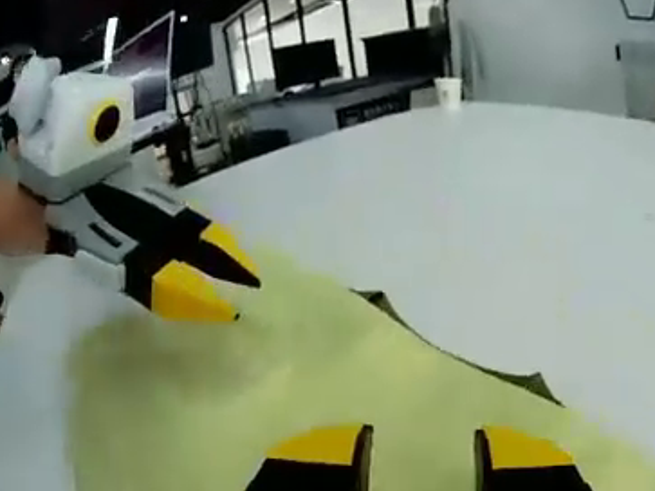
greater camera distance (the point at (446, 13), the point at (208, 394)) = The point at (446, 13).
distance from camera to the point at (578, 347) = 17cm.
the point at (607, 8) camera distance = 161cm.
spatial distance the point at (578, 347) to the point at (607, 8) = 269cm.
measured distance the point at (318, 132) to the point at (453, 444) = 248cm.
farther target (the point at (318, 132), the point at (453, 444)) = The point at (318, 132).
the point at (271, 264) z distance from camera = 33cm.
